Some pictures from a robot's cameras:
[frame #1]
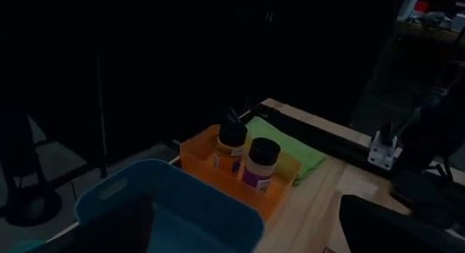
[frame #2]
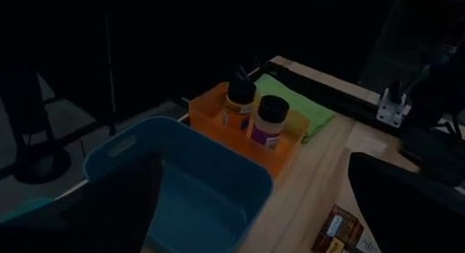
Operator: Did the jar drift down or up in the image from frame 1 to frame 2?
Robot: Up
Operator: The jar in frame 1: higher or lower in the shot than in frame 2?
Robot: Lower
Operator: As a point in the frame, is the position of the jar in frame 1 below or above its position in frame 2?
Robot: Below
